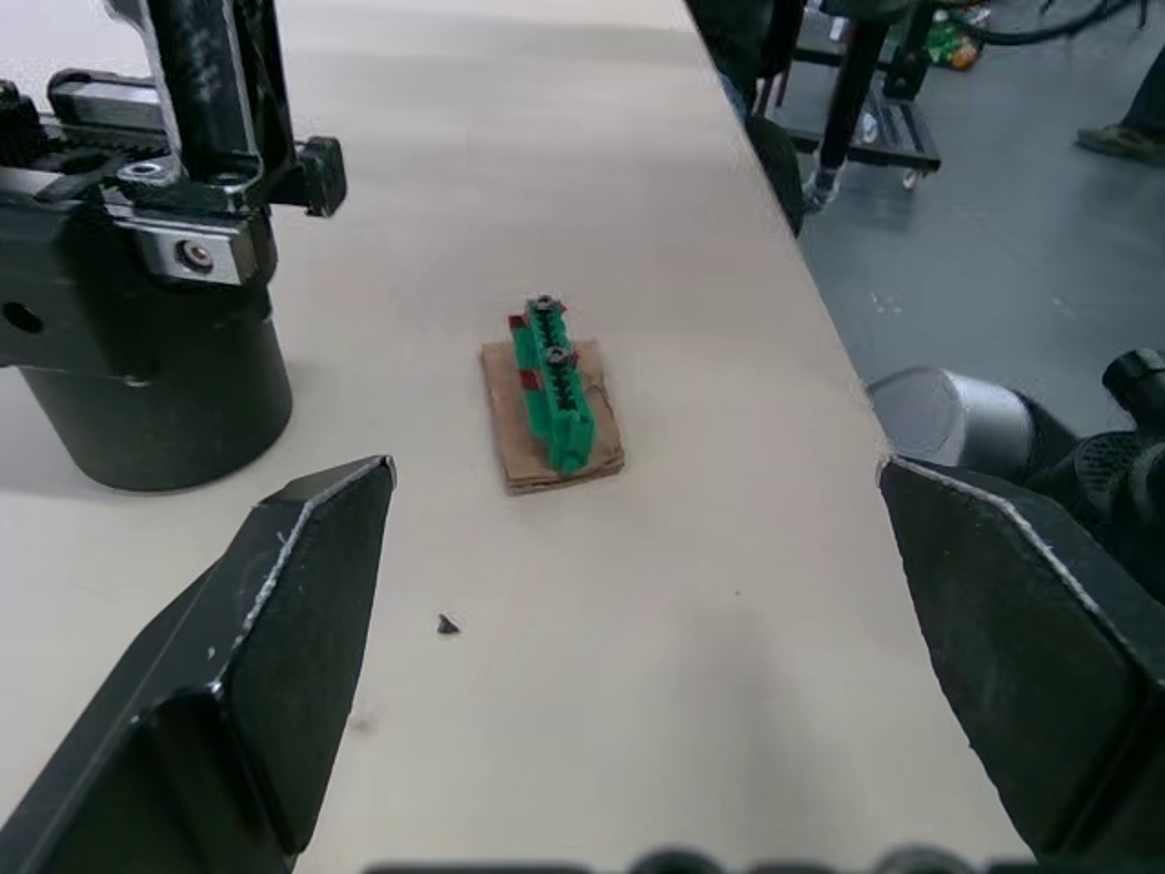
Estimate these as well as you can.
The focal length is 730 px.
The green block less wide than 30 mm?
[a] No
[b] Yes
[b]
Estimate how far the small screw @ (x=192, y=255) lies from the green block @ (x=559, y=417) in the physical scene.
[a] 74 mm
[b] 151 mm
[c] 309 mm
[a]
